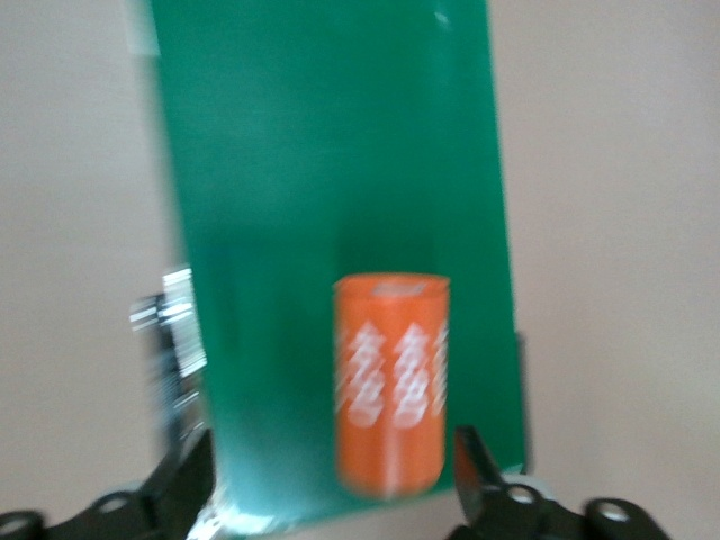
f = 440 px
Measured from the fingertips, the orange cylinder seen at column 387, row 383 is 1.2 in away.
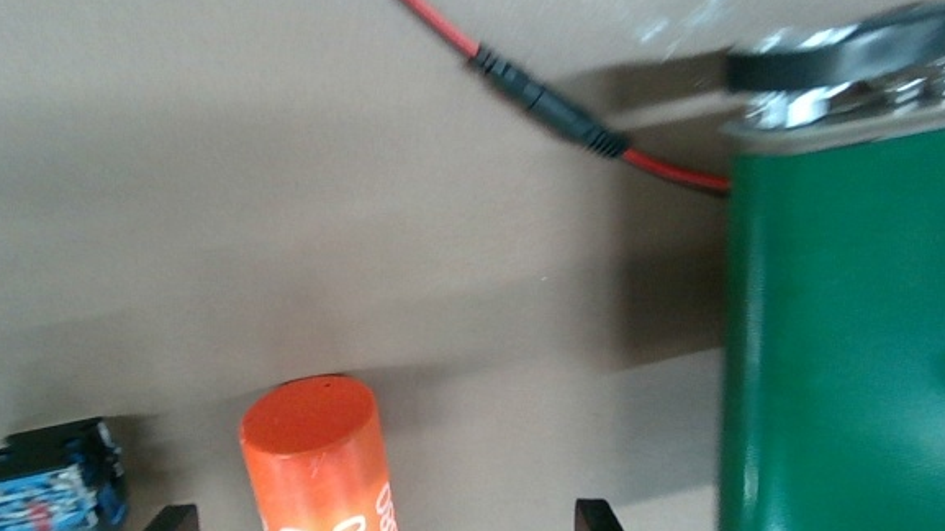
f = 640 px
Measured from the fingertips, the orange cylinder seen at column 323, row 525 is 2.0 in away.
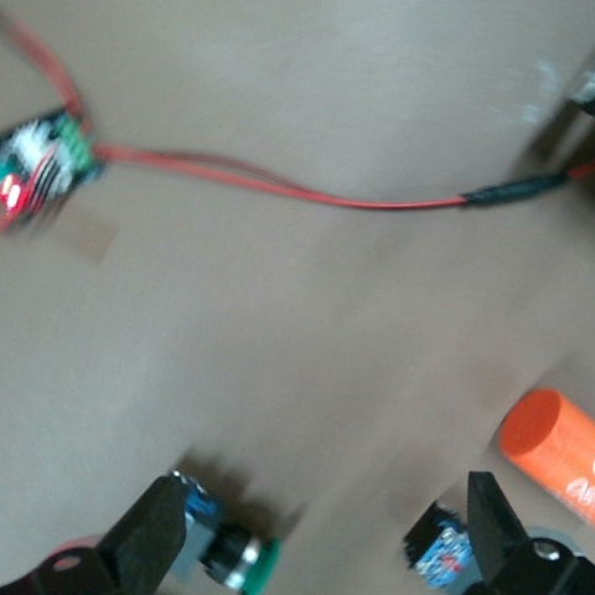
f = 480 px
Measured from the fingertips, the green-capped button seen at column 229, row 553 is 5.2 in away.
